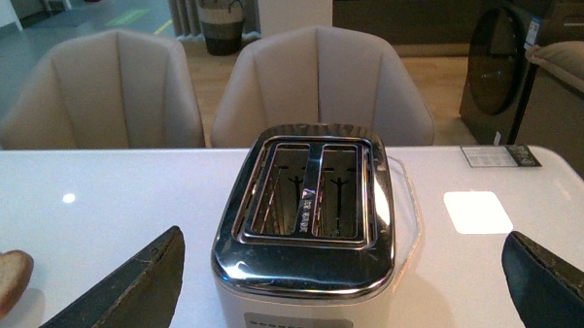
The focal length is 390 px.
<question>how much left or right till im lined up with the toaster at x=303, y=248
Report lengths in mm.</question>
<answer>14 mm to the left</answer>
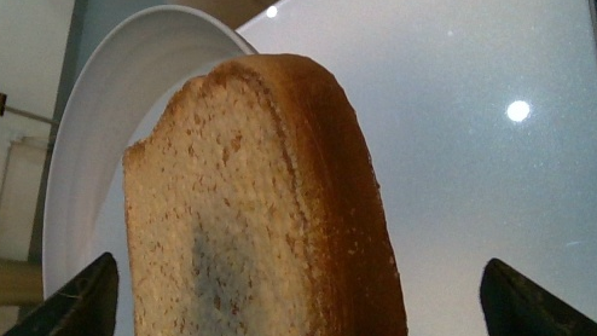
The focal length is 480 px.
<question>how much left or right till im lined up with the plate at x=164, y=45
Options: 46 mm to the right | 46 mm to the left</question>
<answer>46 mm to the left</answer>
